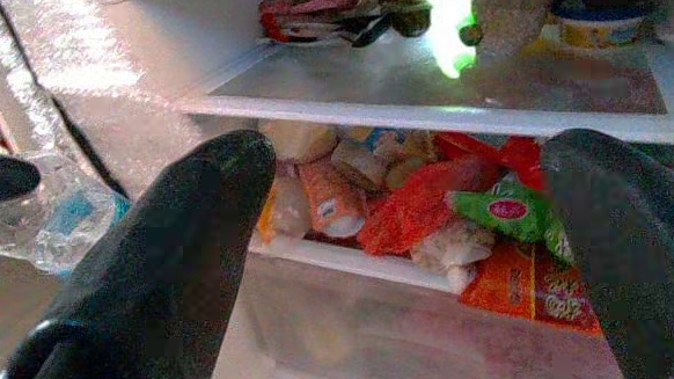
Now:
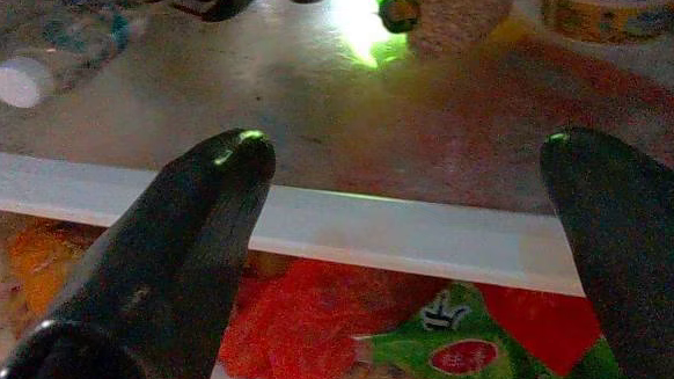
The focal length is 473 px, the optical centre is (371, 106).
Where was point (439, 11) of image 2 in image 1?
[494, 32]
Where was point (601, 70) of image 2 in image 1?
[590, 61]
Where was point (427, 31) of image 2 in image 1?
[487, 44]
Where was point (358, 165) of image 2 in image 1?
[449, 101]
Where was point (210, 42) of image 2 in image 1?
[356, 58]
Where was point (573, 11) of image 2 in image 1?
[576, 31]
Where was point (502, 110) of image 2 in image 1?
[528, 79]
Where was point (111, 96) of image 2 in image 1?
[311, 81]
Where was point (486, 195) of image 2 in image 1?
[514, 108]
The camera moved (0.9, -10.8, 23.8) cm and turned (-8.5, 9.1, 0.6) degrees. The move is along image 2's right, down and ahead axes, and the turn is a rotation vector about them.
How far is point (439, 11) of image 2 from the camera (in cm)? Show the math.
Match in image 1: (494, 32)
Lens distortion: small
Corrected for the turn = (494, 32) rotated by (8.5, -9.1, -0.6) degrees = (418, -40)
Parallax in y = -40 - 11 = -51 px
Pixels from centre = -40 - 106 = -146 px
Depth = (focal length × move down - pixels from centre × move ahead) / parallax = (473 × (-10.8) - (-146) × 23.8) / (-51) = (-5108.4 - (-3474.8)) / (-51) = -1633.6 / (-51) = 32.0 cm
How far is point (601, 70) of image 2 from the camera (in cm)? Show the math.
Match in image 1: (590, 61)
Lens distortion: small
Corrected for the turn = (590, 61) rotated by (8.5, -9.1, -0.6) degrees = (508, -9)
Parallax in x = 508 - 601 = -93 px
Pixels from centre = 508 - 371 = 137 px
Depth = (focal length × move right - pixels from centre × move ahead) / parallax = (473 × 0.9 - 137 × 23.8) / (-93) = (425.7 - 3260.6) / (-93) = -2834.9 / (-93) = 30.5 cm
